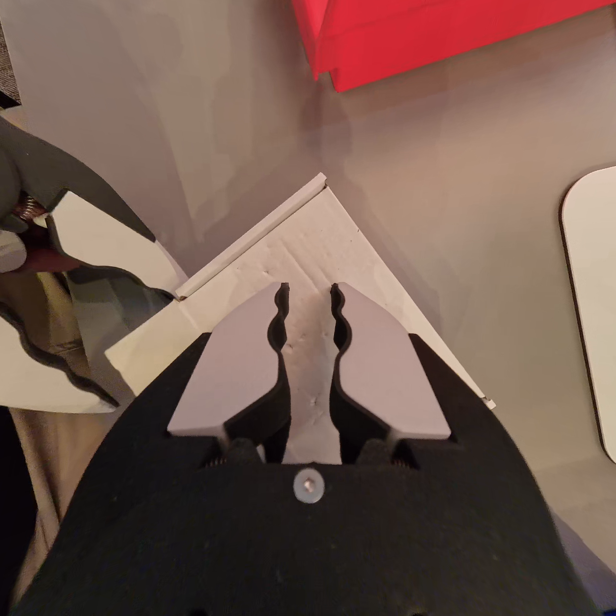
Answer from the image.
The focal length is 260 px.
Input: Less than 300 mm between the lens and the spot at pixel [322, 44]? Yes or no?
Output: yes
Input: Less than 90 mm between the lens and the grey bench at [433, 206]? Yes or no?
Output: no
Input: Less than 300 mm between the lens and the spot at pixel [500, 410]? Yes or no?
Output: yes
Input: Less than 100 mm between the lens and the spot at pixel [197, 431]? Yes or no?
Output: yes
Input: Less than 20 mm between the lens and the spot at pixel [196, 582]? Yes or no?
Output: no
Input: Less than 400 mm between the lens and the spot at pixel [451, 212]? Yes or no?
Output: yes
